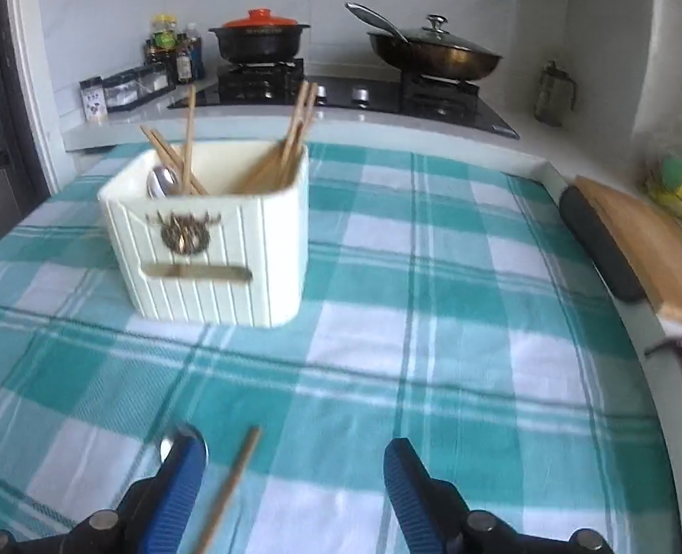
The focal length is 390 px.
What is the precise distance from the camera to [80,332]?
12.29 inches

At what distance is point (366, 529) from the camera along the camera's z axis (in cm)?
20.4

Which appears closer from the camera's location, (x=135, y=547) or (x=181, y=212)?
(x=135, y=547)

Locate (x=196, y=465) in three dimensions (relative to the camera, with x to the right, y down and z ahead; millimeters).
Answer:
(-42, 55, 100)

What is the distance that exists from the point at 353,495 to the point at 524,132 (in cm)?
86.0

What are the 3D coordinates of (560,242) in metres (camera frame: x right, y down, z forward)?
(0.323, -0.061, 0.509)

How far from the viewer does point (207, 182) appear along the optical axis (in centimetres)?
37.2

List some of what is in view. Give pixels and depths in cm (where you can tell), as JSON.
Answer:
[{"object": "red-lidded pot", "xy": [260, 37], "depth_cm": 79.6}, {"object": "single wooden chopstick", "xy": [205, 538], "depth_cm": 18.6}, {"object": "wooden cutting board", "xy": [661, 256]}, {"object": "cream utensil caddy", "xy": [209, 256], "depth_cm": 28.8}, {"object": "lidded wok", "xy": [438, 56], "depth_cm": 73.0}]

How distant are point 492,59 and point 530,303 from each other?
2.165 ft

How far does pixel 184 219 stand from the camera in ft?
0.870

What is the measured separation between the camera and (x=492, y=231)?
0.503 metres

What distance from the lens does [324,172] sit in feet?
1.994

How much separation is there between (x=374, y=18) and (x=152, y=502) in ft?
2.497

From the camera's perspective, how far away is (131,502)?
0.226ft

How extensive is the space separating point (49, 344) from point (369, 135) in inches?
23.53

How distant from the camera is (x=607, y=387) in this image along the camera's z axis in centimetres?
30.7

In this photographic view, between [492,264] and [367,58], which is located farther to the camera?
[367,58]

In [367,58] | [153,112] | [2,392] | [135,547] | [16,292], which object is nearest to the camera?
[135,547]
